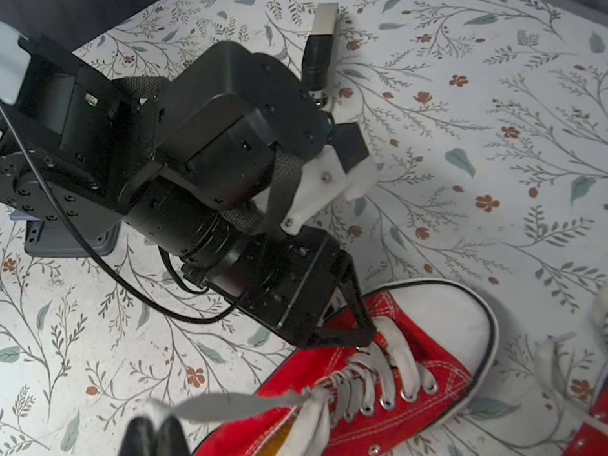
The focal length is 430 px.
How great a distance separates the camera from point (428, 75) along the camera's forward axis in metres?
0.527

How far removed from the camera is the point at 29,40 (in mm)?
179

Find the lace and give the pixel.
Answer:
[229, 404]

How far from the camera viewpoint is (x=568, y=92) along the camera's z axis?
1.672ft

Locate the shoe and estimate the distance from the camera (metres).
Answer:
[350, 439], 0.296 metres

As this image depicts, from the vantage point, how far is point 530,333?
1.288 ft

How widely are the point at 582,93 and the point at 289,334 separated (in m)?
0.389

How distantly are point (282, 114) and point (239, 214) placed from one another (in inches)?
2.74

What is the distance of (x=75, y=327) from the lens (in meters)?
0.373

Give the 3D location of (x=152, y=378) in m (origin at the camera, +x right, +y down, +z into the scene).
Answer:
(-0.127, 0.120, 0.355)

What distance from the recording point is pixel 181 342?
37.2 centimetres

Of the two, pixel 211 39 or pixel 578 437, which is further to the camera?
pixel 211 39

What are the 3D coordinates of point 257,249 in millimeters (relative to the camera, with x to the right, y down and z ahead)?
(-31, 12, 278)

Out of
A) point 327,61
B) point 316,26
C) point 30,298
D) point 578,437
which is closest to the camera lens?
point 578,437

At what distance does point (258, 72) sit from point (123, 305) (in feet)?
0.888

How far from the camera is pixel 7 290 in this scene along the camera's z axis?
0.385 m

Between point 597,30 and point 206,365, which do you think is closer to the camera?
point 206,365

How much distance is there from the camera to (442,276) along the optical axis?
1.349ft

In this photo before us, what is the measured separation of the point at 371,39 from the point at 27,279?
471mm
